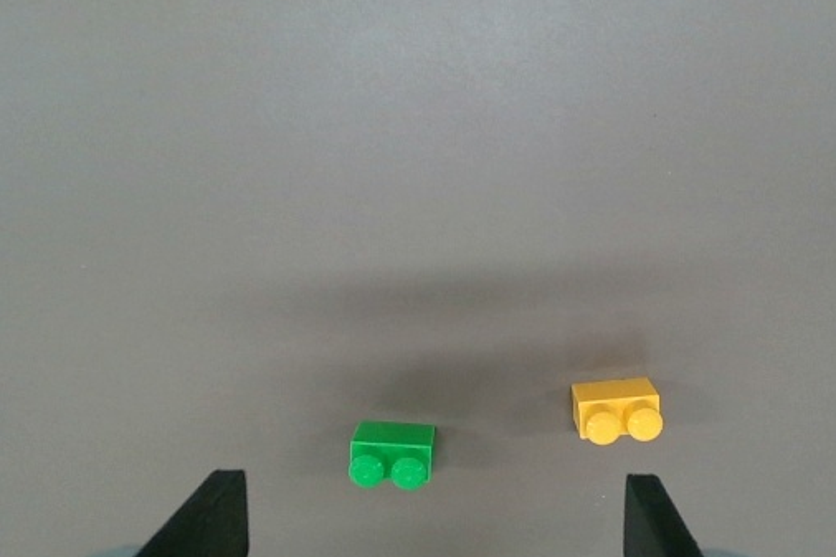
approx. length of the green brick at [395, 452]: 63 millimetres
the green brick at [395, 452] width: 43 millimetres
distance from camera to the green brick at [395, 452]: 488 millimetres
